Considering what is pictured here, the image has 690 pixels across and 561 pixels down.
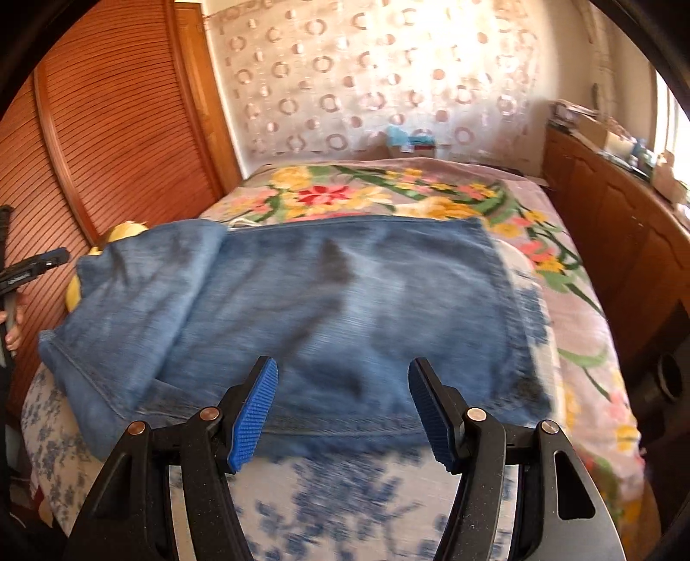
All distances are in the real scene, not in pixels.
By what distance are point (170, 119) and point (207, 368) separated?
113.2cm

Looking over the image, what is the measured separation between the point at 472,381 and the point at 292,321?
0.143 m

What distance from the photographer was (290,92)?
56.40 inches

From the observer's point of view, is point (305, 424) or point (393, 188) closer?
point (305, 424)

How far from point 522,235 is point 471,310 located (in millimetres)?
696

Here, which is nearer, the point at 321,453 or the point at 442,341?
the point at 321,453

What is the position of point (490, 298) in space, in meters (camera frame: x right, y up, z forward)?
(0.124, -0.003, 0.202)

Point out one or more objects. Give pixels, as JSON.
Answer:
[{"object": "bed", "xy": [595, 328]}]

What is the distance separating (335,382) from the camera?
0.560ft

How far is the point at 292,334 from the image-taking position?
200 mm

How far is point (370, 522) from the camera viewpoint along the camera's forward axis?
118 millimetres

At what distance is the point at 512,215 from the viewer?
763mm

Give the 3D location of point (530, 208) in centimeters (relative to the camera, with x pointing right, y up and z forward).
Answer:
(70.6, 32.8, 78.9)

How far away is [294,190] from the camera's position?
1041 millimetres

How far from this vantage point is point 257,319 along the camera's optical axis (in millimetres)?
216

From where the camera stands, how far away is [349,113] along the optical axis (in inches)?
59.27

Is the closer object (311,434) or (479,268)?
(311,434)

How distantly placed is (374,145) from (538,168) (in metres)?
1.219
